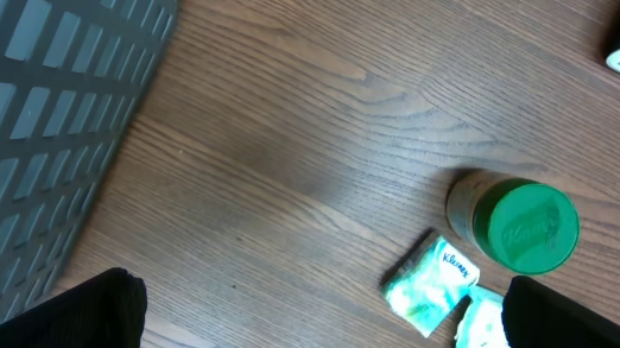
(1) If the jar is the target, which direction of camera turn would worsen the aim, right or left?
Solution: left
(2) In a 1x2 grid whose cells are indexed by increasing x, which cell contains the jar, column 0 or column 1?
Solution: column 1
